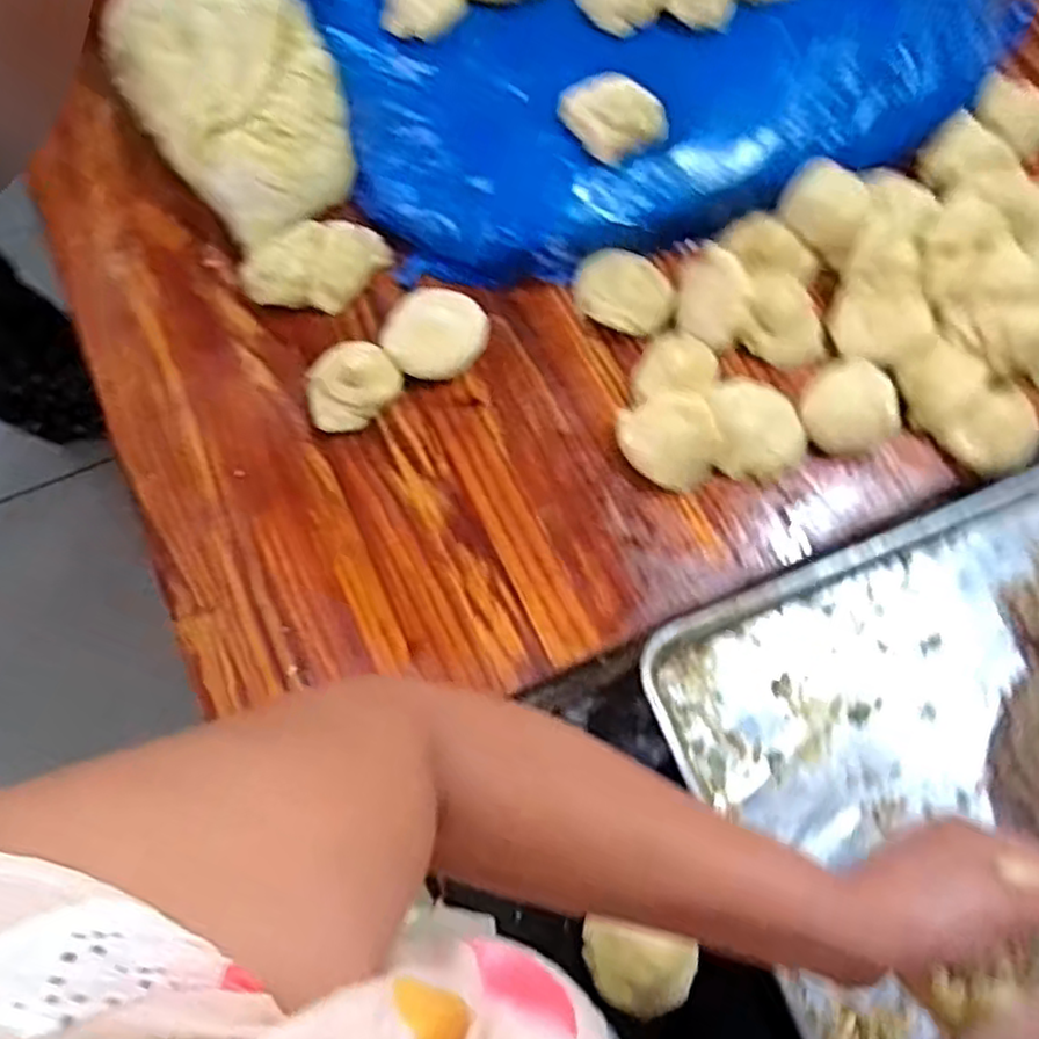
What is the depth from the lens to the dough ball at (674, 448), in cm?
68.0
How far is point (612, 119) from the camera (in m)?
0.688
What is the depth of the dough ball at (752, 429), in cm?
68.0
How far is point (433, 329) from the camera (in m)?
0.689
